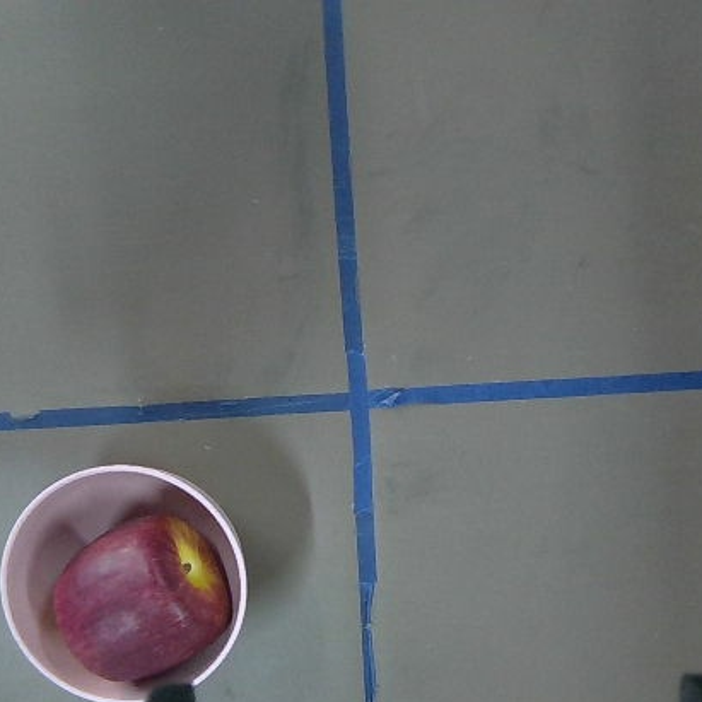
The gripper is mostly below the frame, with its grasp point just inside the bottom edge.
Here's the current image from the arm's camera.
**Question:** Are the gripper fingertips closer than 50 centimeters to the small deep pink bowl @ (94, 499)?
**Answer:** Yes.

